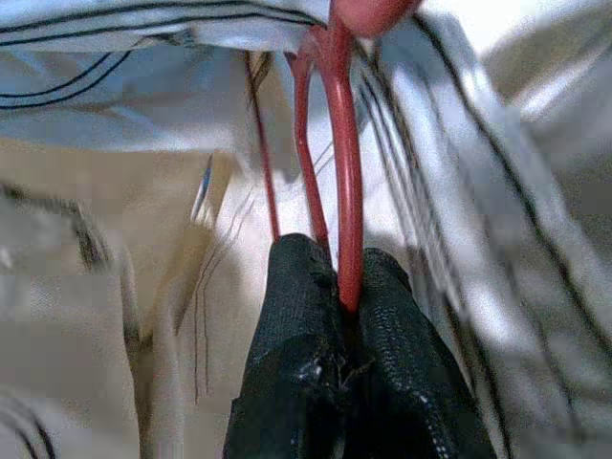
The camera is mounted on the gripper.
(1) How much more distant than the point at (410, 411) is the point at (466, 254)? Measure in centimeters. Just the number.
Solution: 3.8
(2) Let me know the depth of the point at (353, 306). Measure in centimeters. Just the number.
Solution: 7.1
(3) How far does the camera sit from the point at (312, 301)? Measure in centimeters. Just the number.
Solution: 6.6
